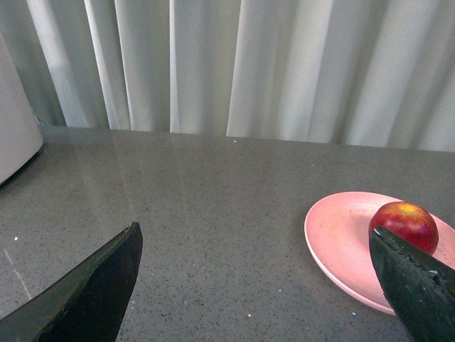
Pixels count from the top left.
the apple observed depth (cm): 35.8
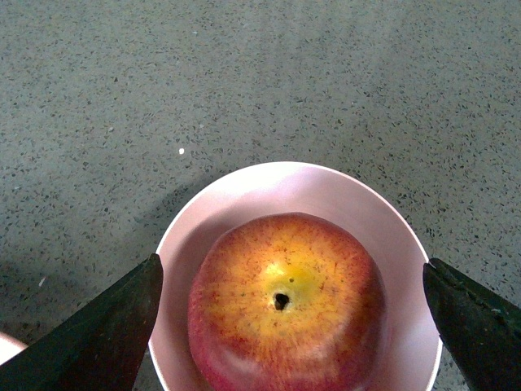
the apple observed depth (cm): 10.2
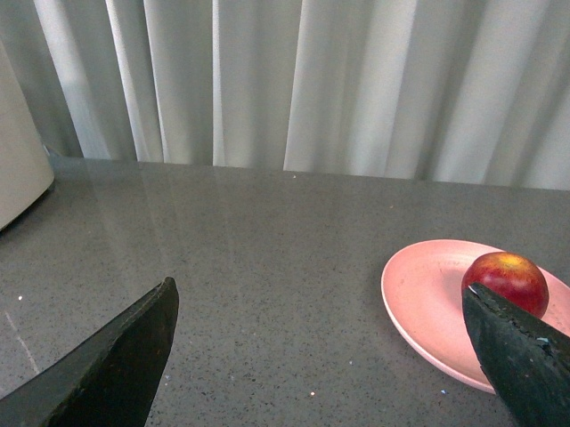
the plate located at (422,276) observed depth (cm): 45.7
